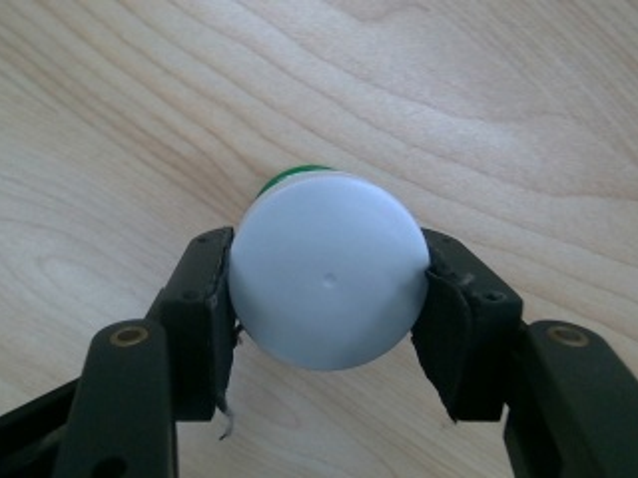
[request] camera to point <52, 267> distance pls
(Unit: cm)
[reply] I'd say 13.2 centimeters.
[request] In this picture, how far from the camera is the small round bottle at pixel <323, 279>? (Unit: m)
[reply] 0.082 meters or so.
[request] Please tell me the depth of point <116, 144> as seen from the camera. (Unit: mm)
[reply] About 126 millimeters from the camera.
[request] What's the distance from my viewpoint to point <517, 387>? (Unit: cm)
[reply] 7.2 centimeters from the camera.
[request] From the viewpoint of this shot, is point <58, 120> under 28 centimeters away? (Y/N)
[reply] Y
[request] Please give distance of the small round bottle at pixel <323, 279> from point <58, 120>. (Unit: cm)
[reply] It comes to 9.8 centimeters.
